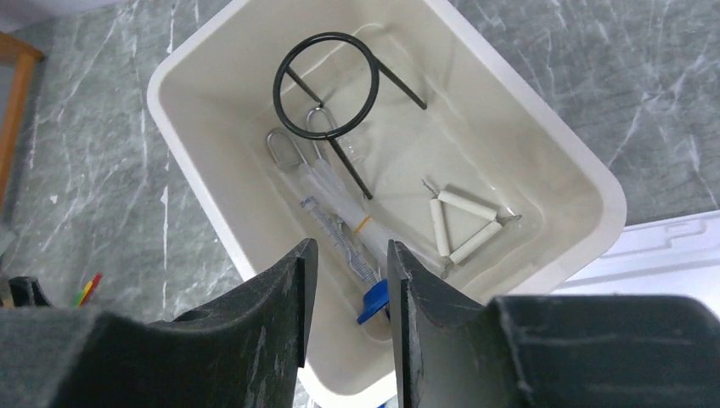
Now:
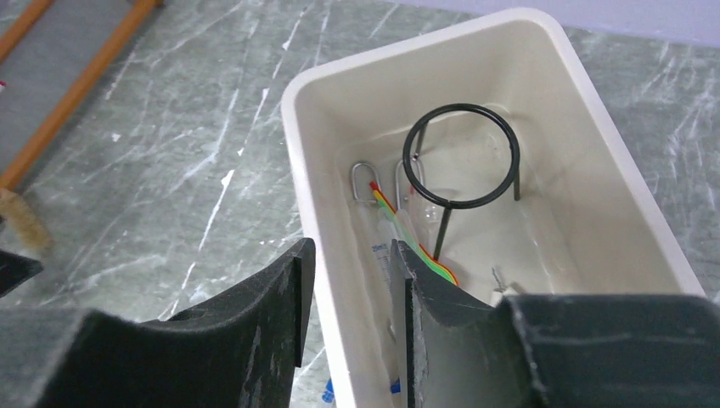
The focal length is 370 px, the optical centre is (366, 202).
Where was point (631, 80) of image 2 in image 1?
out of view
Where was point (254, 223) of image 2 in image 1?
[202, 225]
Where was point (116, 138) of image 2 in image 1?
[55, 199]
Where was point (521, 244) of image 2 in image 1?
[442, 147]
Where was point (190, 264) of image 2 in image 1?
[162, 284]
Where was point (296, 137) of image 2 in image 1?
[171, 131]
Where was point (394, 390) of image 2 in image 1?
[360, 321]
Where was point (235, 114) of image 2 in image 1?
[149, 133]
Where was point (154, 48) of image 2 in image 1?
[53, 103]
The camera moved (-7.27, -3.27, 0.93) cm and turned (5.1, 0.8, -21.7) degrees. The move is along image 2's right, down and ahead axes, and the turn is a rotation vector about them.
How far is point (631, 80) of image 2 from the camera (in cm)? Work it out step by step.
Same point in image 1: out of view, so can't triangulate
Estimated depth ~ 39.7 cm
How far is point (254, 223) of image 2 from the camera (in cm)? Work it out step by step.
Same point in image 1: (202, 225)
Lens distortion: small
With the camera's turn undone = (202, 225) rotated by (-5.1, -0.8, 21.7) degrees = (193, 194)
Parallax in x = 193 - 254 = -61 px
Pixels from centre = 193 - 366 = -173 px
Depth = (focal length * move right - pixels from centre * move ahead) / parallax = (370 * (-7.27) - (-173) * 0.93) / (-61) = (-2689.9 - (-160.89)) / (-61) = -2529.01 / (-61) = 41.5 cm
